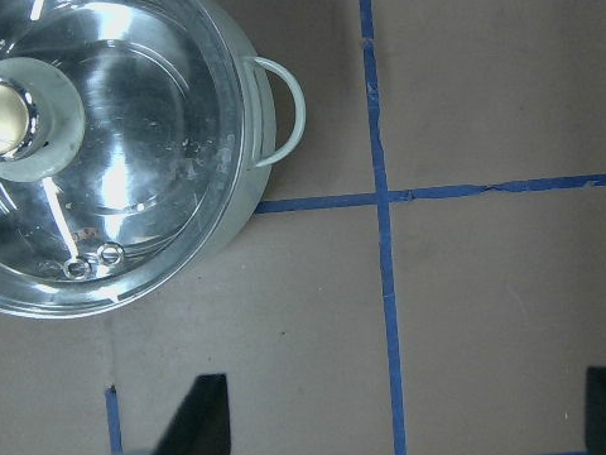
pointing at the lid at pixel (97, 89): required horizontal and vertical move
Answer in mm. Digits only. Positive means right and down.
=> (-205, -93)
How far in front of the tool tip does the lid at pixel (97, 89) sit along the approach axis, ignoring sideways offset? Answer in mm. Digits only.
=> 278
